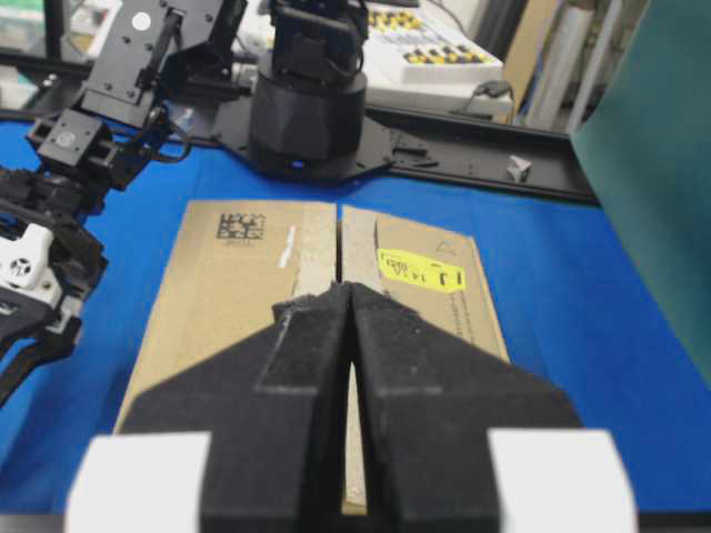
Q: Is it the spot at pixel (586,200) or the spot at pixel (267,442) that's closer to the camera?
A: The spot at pixel (267,442)
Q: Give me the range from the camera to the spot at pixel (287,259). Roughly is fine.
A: 46 cm
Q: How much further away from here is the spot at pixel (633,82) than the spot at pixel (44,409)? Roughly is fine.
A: 35 cm
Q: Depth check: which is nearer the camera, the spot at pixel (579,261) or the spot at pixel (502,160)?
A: The spot at pixel (579,261)
